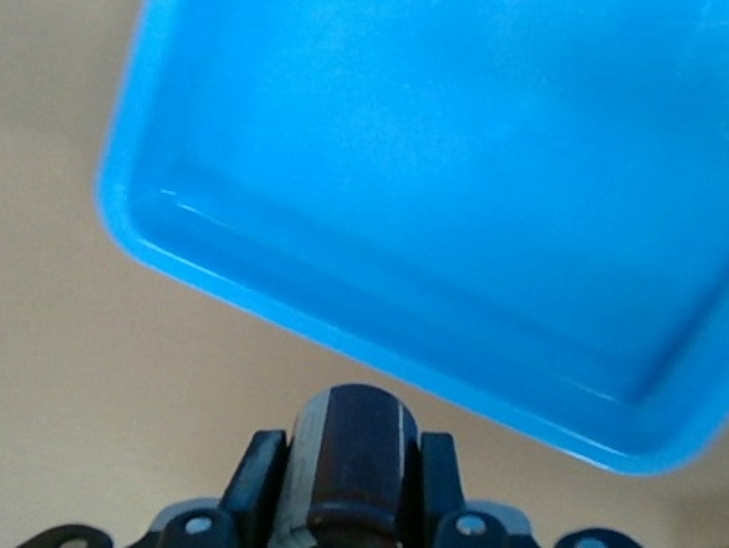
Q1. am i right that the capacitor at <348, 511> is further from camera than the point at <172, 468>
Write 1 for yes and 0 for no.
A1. 0

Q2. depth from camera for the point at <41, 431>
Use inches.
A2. 17.9 in

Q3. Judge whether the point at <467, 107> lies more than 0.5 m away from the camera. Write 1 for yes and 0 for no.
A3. 0

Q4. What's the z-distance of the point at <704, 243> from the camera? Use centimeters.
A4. 33.6 cm

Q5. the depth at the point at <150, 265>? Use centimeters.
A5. 35.3 cm

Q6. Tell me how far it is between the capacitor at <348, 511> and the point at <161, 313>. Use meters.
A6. 0.303 m

